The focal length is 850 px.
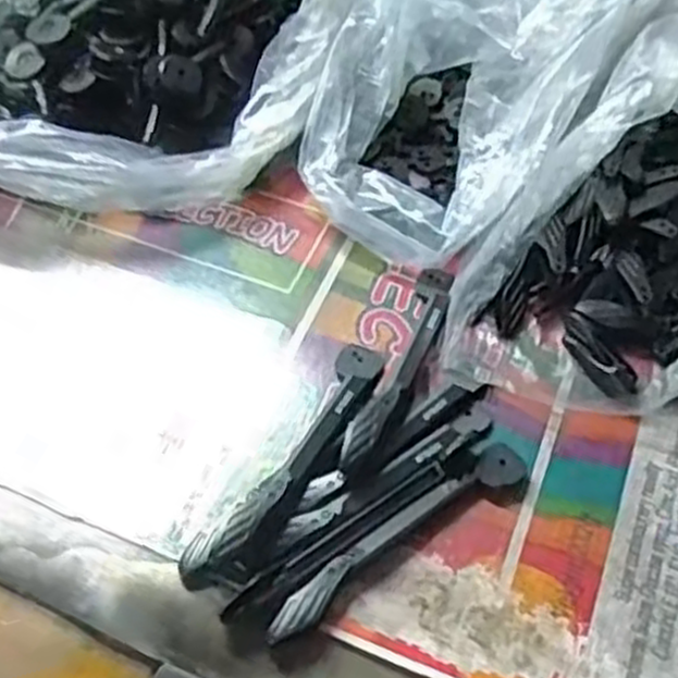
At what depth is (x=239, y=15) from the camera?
410 millimetres

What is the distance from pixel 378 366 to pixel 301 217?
86mm

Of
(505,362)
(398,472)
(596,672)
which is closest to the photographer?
(596,672)

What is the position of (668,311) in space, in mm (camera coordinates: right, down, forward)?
(131, -11, 339)

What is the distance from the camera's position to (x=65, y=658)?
270mm

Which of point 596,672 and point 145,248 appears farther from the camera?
point 145,248

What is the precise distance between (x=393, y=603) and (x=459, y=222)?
0.153 meters

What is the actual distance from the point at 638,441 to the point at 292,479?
12.9 cm

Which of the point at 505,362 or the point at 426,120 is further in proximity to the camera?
the point at 426,120

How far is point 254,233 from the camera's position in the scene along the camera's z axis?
0.374 m

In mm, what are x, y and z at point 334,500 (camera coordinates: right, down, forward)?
(-2, 55, 292)

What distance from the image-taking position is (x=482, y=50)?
0.389 m

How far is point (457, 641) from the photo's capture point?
272mm

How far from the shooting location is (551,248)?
33.6 centimetres

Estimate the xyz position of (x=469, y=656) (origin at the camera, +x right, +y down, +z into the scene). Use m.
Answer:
(0.041, 0.100, 0.269)

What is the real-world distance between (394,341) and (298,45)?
14.2cm

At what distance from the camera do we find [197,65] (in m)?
0.388

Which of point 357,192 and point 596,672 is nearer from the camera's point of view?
point 596,672

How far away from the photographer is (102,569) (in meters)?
0.282

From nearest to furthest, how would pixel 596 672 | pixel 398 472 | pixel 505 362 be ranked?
pixel 596 672 < pixel 398 472 < pixel 505 362

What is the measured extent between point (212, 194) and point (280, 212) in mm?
31

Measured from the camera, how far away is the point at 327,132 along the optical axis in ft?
1.218
